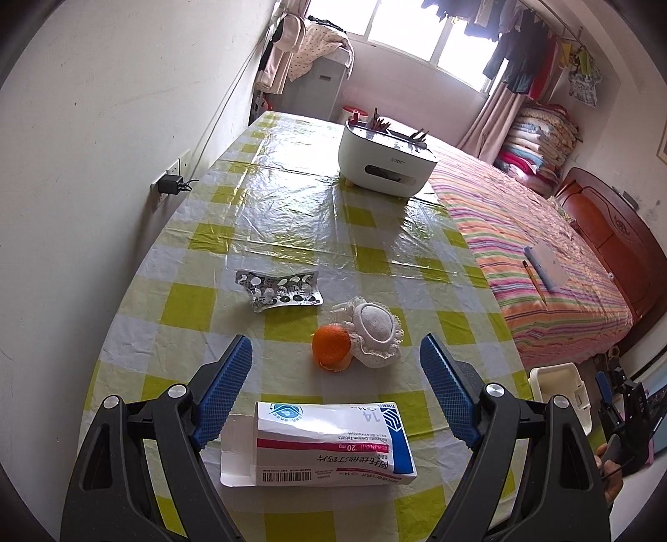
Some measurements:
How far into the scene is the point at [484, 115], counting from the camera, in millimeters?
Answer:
2110 millimeters
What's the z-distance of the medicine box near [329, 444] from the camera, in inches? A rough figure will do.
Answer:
6 inches
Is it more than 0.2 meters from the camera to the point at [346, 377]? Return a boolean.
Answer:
true
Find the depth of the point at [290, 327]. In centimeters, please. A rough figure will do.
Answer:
27 centimeters
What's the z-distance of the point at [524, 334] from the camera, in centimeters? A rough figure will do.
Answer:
44 centimeters
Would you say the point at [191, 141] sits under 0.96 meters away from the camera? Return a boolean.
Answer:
true
